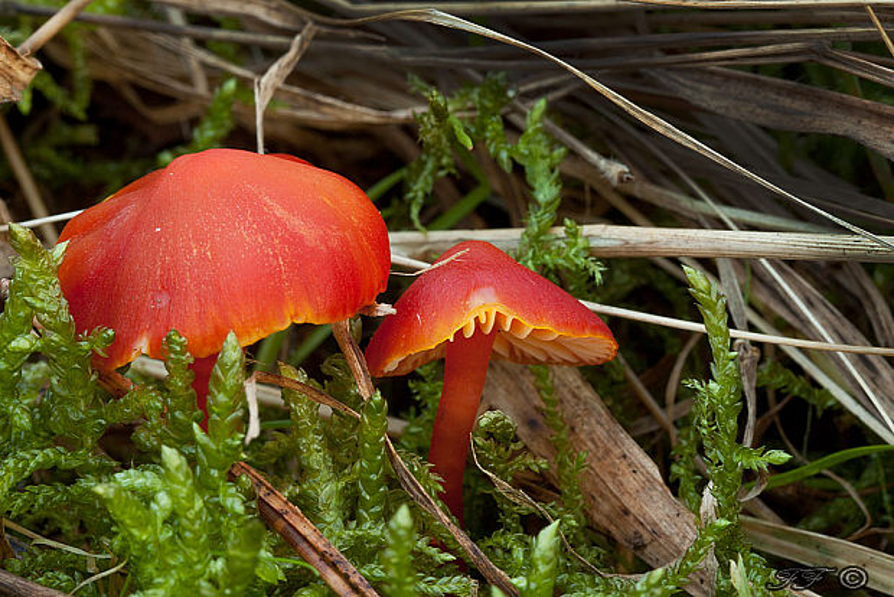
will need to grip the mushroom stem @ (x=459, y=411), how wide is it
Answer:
0.3 cm
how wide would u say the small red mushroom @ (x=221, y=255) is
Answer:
2.7 cm
